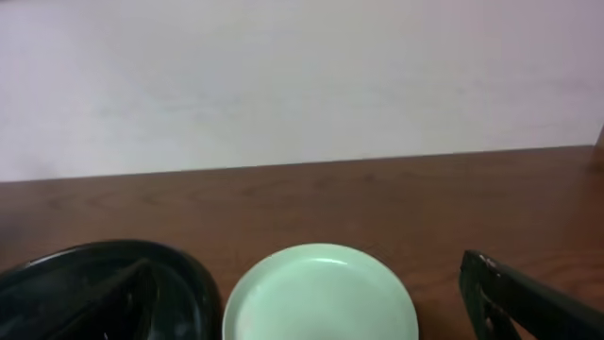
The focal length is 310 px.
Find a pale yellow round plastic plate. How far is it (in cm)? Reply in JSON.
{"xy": [319, 293], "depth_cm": 34.0}
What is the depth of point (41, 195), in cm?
62.3
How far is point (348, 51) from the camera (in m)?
0.538
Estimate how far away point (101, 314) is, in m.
0.071
